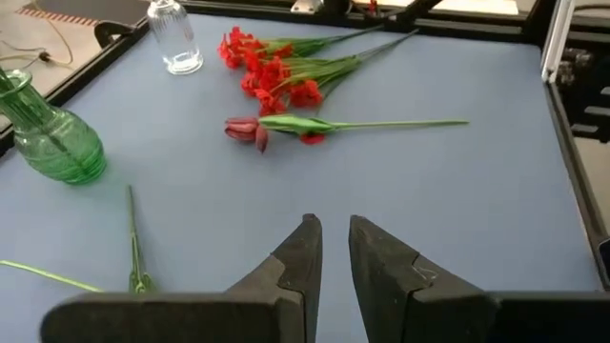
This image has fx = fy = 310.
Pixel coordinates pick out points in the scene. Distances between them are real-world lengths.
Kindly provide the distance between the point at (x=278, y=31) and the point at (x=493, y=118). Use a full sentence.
The estimated distance from the point at (x=493, y=118) to the point at (x=278, y=31) is 41.0 centimeters.
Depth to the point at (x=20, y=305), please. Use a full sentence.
The point at (x=20, y=305) lies at roughly 29.4 centimeters from the camera.
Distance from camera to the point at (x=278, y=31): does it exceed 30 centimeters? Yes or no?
yes
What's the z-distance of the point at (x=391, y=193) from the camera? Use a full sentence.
From the viewpoint of this photo, the point at (x=391, y=193) is 35.4 centimeters away.
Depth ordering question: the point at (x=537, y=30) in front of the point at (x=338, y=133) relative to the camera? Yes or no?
no
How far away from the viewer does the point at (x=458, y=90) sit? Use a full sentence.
The distance from the camera to the point at (x=458, y=90) is 46.2 centimeters.
